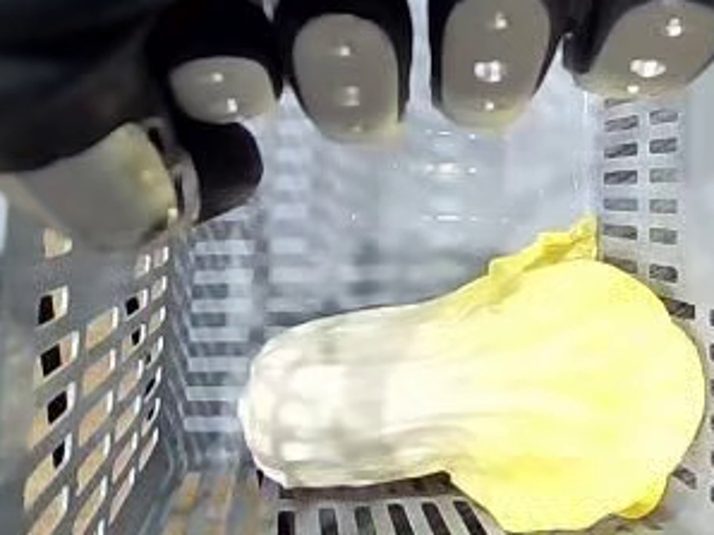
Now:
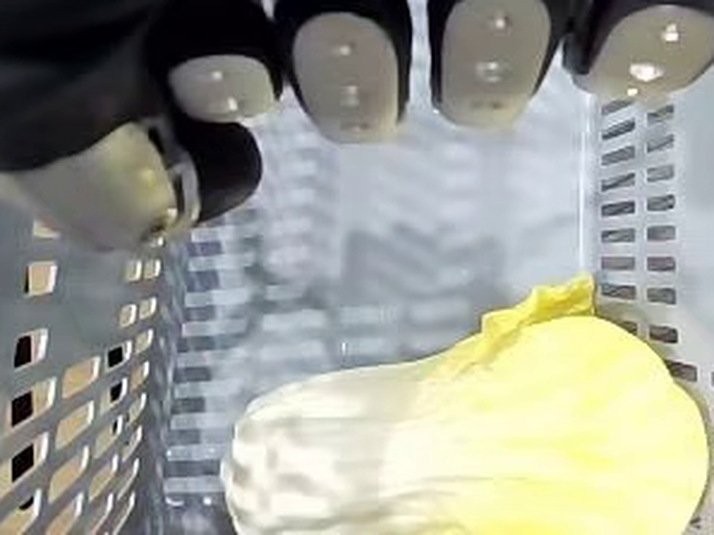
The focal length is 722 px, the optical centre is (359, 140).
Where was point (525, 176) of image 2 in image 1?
[529, 116]
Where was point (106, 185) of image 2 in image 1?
on the gripper
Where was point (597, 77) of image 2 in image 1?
on the gripper
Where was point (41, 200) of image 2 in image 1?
on the gripper
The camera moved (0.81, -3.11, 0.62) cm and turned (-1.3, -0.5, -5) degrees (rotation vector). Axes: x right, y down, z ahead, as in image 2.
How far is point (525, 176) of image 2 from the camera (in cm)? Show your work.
Same point in image 1: (529, 116)
Lens distortion: small
Without the rotation = (529, 116) rotated by (1.3, 0.5, 5) degrees = (538, 115)
Shift in y = 115 - 176 = -61 px
Pixels from centre = 115 - 140 = -25 px
Depth = (focal length * move down - pixels from centre * move ahead) / shift = (722 * (-3.11) - (-25) * 0.62) / (-61) = (-2245.42 - (-15.5)) / (-61) = -2229.92 / (-61) = 36.6 cm
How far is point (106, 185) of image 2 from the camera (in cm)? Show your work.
Same point in image 1: it moves with the camera, so can't triangulate
Depth by eye ≈ 9.1 cm
